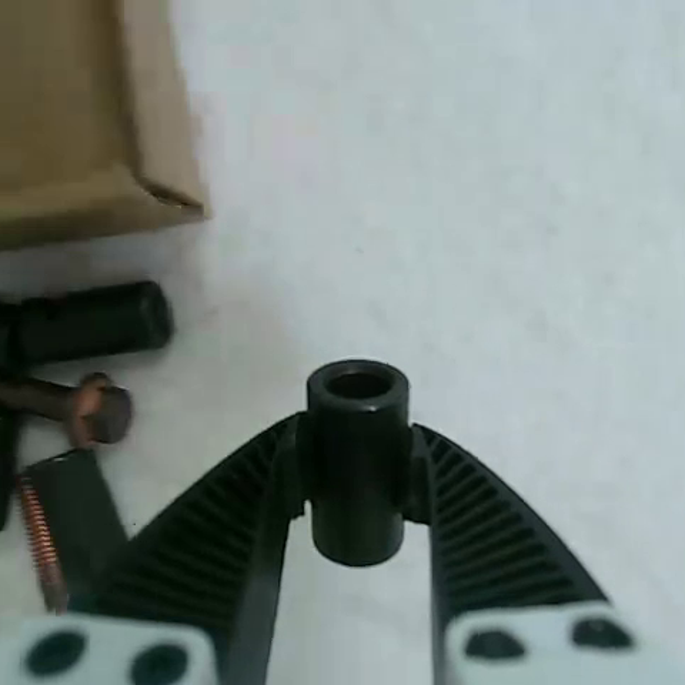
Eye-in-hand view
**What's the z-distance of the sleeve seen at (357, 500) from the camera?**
around 12.1 centimetres

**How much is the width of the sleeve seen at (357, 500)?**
around 1.8 centimetres

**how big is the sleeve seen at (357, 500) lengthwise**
around 4.1 centimetres

